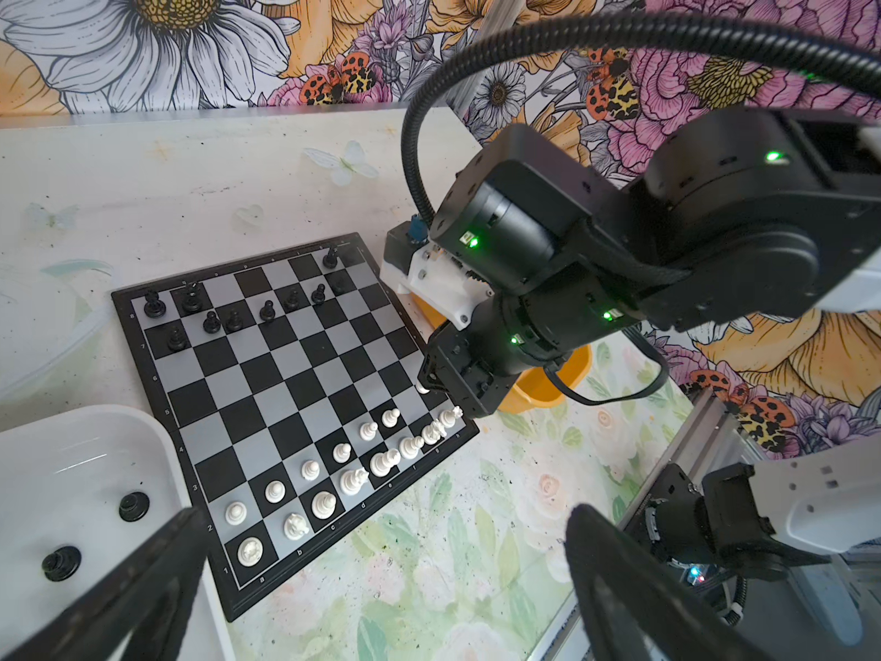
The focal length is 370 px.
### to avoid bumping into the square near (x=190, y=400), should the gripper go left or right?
Right

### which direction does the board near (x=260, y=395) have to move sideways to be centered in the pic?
Right

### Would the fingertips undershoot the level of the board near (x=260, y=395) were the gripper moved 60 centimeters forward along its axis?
No

